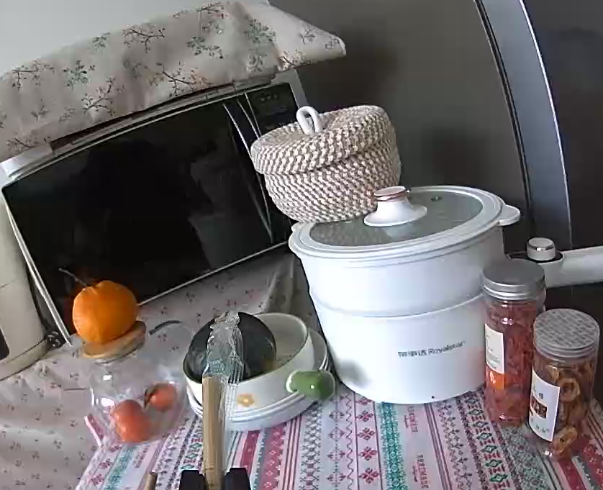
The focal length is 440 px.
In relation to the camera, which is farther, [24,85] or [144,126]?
[144,126]

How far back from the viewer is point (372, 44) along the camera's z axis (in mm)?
712

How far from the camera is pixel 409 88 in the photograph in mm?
688

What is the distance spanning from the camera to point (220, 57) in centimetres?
58.0

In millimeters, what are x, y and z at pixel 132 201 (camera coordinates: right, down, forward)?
(-227, -67, 580)

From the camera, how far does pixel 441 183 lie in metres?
0.713

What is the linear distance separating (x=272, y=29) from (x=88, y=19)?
46.7cm

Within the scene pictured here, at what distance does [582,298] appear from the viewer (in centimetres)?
54.6

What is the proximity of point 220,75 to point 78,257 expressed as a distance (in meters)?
0.320

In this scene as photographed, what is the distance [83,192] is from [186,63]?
8.93 inches

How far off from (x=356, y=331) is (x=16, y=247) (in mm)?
556

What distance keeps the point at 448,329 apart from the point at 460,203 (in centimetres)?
14.6

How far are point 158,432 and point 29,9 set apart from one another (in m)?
0.893

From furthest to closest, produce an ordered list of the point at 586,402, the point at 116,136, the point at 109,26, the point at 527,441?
the point at 109,26
the point at 116,136
the point at 527,441
the point at 586,402

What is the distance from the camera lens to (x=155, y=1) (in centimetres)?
84.3

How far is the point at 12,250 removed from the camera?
603 mm

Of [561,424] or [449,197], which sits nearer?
[561,424]

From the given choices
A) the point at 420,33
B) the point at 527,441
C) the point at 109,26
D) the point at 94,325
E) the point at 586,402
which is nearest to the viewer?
the point at 586,402

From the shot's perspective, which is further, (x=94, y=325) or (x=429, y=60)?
(x=429, y=60)

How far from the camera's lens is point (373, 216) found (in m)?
0.467

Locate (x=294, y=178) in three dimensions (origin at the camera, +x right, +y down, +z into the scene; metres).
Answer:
(-0.006, -0.072, 0.476)

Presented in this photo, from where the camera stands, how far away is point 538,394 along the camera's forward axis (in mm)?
313

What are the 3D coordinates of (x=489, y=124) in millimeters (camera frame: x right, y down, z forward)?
(265, -182, 574)
